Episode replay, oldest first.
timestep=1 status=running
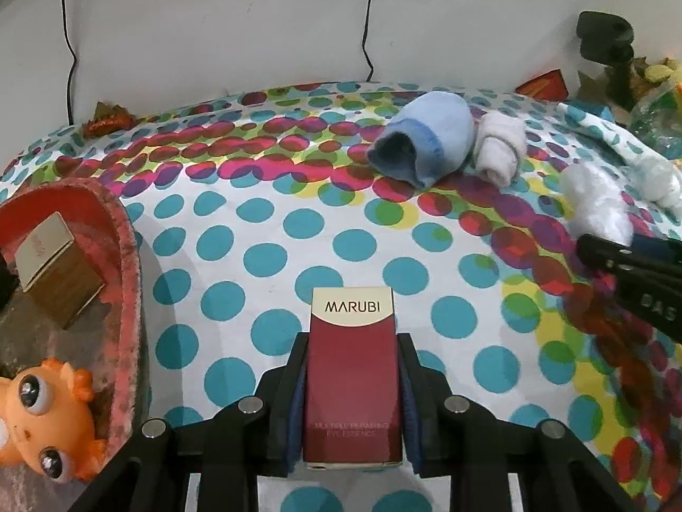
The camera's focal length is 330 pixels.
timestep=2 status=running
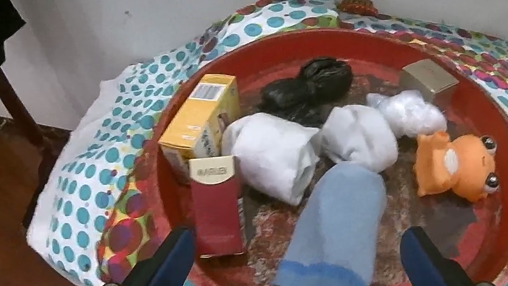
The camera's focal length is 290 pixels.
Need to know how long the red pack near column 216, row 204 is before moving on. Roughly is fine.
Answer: Approximately 0.06 m.
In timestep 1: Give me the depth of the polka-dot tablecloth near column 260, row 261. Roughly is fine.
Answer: It's roughly 0.17 m from the lens.
